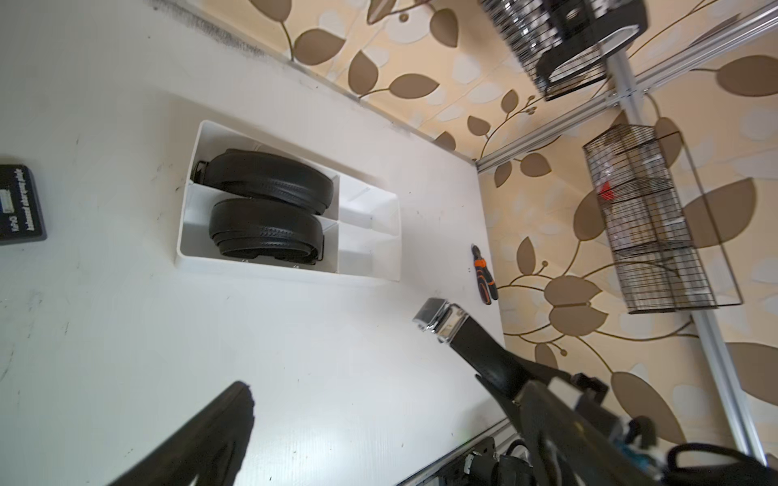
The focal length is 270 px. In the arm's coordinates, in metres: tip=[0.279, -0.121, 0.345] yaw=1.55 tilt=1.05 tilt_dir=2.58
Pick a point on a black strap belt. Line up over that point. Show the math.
Black strap belt: at (255, 227)
Spot straight below the gripper: (203, 368)
Error right in the picture ≈ 0.002 m
Error up in the picture ≈ 0.136 m
Picture right, in the arm's axes = (cos(yaw), sin(yaw)) = (cos(1.55), sin(1.55)) = (0.021, 1.000)
Picture up, in the arm's axes = (-sin(yaw), cos(yaw)) = (-1.000, 0.021)
Move = error right * picture right + error up * picture up = 0.002 * (0.021, 1.000) + 0.136 * (-1.000, 0.021) = (-0.136, 0.005) m
Target = tip + move = (0.279, -0.121) + (-0.136, 0.005) = (0.143, -0.116) m
Length of the move = sqrt((-0.136)^2 + 0.005^2) = 0.136 m
Lined up already (within 0.02 m)? 0.136 >= 0.02, so no
